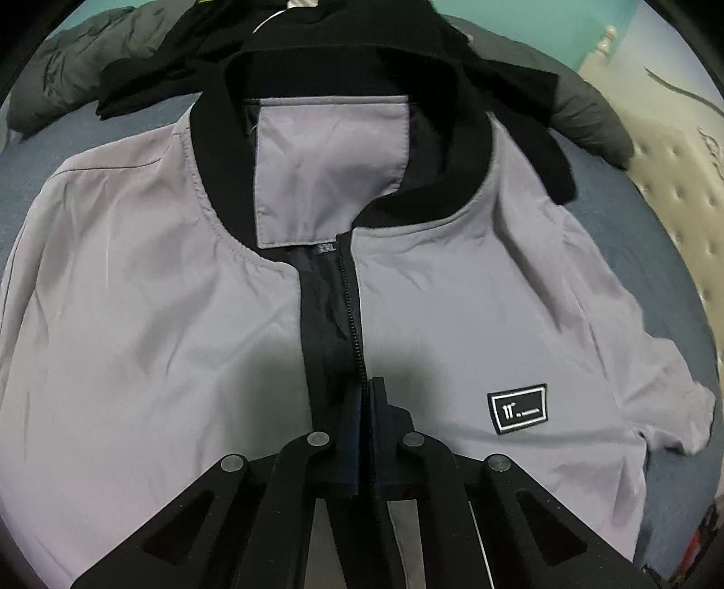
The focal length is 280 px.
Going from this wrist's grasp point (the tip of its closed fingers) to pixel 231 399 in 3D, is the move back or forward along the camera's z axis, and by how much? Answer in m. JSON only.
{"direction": "back", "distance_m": 0.023}

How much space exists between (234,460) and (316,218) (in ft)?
0.448

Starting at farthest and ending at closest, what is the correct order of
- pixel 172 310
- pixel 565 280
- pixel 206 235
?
1. pixel 565 280
2. pixel 206 235
3. pixel 172 310

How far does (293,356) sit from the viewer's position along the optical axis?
122 mm

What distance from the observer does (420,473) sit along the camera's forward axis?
67 millimetres

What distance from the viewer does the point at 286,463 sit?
0.066m

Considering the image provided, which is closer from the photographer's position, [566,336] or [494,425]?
[494,425]

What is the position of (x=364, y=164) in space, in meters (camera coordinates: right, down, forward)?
(0.004, -0.091, 0.156)

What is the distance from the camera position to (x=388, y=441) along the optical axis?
80mm

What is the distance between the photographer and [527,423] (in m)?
0.122

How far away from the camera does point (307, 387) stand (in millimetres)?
118

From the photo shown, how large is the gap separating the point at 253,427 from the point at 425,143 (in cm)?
18.7

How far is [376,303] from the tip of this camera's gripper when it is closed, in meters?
0.042

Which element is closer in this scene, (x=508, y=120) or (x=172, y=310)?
(x=172, y=310)

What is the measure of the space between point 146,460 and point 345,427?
9.3 cm

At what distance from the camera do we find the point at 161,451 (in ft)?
0.289

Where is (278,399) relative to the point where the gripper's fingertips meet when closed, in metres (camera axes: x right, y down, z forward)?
(-0.034, 0.004, -0.017)

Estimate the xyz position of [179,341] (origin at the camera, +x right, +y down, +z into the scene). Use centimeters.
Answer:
(-8.4, 1.5, 11.1)

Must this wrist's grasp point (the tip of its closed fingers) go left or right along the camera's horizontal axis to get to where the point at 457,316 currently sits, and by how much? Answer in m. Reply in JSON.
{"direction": "right", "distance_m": 0.056}

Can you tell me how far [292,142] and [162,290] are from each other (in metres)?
0.116

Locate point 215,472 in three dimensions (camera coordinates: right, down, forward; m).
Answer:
(-0.040, 0.045, 0.061)

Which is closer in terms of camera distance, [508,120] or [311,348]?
[311,348]

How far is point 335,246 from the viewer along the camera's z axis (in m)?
0.156

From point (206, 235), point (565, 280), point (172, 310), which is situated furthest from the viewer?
point (565, 280)

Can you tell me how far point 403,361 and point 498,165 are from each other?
0.514 ft

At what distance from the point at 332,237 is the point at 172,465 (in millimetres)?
148

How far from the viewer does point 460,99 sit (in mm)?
136
